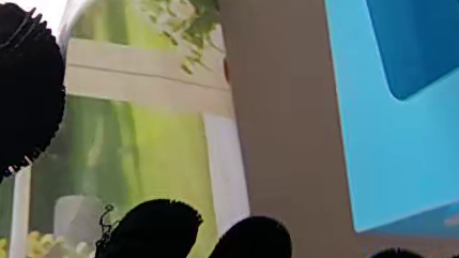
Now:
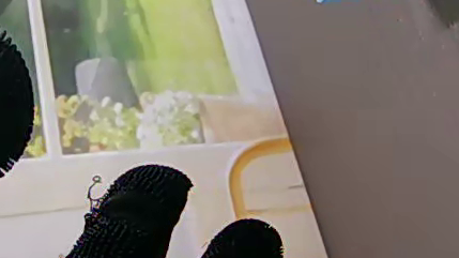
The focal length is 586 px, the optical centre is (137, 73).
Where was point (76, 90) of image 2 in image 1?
[52, 229]
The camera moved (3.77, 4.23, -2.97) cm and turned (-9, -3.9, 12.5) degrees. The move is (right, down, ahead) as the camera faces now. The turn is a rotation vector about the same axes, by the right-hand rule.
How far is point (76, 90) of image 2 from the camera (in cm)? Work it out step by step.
Match in image 1: (52, 229)
Lens distortion: small
With the camera's turn undone = (52, 229) rotated by (9, 3.9, -12.5) degrees = (119, 143)
Disparity in y = 143 − 90 = 53 px
Pixels from centre = 143 − 73 = 70 px
Depth = (focal length × move down − pixels from centre × move ahead) / disparity = (586 × 4.23 − 70 × (-2.97)) / 53 = (2478.78 − (-207.9)) / 53 = 2686.68 / 53 = 50.7 cm
